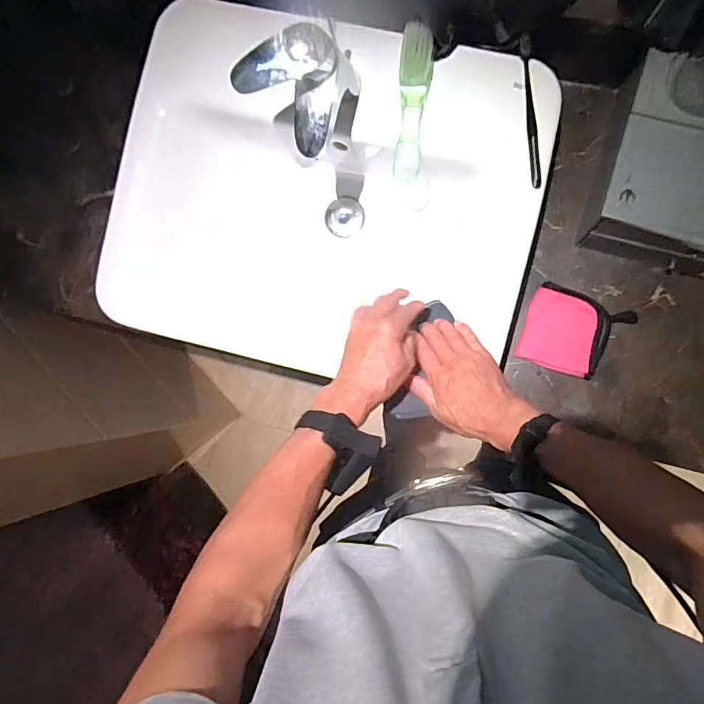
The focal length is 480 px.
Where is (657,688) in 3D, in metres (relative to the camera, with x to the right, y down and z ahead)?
(0.134, 0.147, 0.188)

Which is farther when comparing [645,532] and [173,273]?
[173,273]

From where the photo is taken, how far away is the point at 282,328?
2.392 ft

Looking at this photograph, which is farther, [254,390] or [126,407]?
[254,390]

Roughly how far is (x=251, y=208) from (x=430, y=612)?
2.030ft

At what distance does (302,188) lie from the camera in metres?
0.737

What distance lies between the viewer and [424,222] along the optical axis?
70.0cm

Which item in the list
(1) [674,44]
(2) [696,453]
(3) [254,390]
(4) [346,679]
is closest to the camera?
(4) [346,679]

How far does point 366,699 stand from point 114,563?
139.6 centimetres

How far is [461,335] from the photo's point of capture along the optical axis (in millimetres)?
568

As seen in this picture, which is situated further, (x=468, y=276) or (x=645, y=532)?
(x=468, y=276)

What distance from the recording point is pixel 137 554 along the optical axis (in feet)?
4.573

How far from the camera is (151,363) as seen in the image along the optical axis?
1242mm

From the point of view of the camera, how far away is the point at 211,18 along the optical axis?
0.668m

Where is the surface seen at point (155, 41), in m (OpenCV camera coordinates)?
(-0.242, -0.393, 0.671)

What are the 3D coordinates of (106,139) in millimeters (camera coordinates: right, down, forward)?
(-359, -316, 794)

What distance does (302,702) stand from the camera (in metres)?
0.230

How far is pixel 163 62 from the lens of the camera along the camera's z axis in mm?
676

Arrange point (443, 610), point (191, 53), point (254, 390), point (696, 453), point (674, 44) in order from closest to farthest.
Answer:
point (443, 610) < point (674, 44) < point (696, 453) < point (191, 53) < point (254, 390)

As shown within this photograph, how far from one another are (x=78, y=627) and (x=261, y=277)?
4.060 feet

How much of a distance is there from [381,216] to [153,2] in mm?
401

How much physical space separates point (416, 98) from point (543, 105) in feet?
0.490

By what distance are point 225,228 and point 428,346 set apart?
355mm
